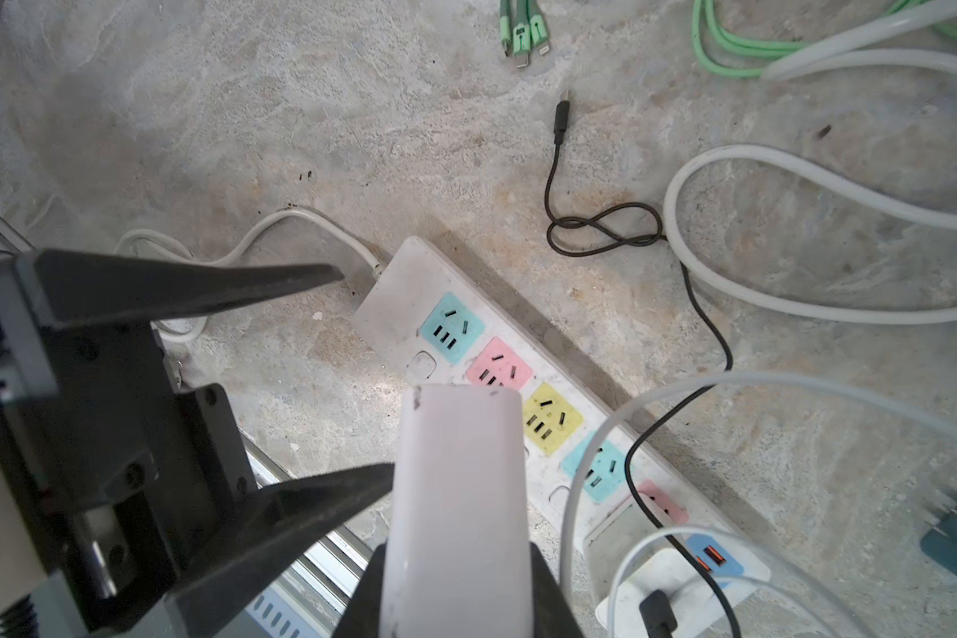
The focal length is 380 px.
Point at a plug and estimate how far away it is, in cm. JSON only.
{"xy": [562, 106], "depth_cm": 24.3}
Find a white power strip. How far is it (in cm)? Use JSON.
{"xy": [442, 334], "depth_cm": 25.8}
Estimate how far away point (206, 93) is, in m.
0.313
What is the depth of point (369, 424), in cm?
31.3
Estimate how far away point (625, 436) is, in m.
0.238
